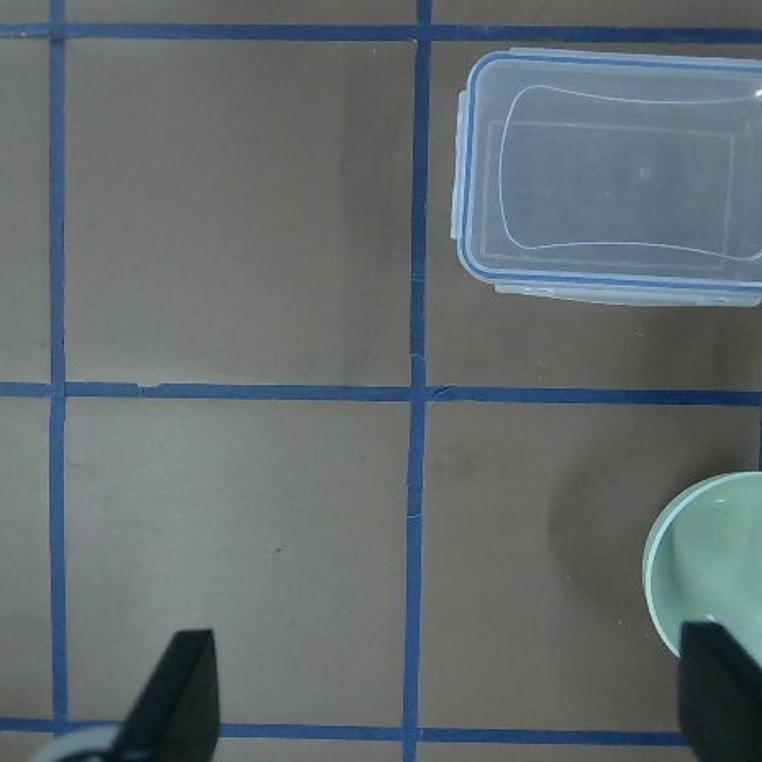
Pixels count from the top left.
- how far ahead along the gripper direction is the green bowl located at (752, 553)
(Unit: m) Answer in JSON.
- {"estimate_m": 0.347}
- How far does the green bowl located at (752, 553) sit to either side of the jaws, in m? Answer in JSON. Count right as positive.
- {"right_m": 0.236}
